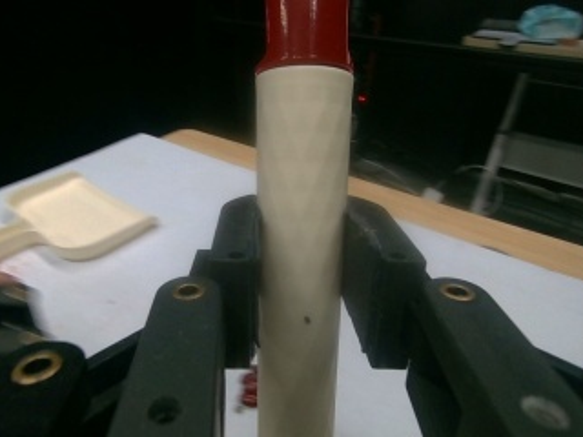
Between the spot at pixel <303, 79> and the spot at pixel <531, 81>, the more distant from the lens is the spot at pixel <531, 81>.
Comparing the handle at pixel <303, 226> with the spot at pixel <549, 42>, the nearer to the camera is the handle at pixel <303, 226>.
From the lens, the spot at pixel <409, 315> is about 8 cm away.
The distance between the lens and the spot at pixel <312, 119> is 9 cm.
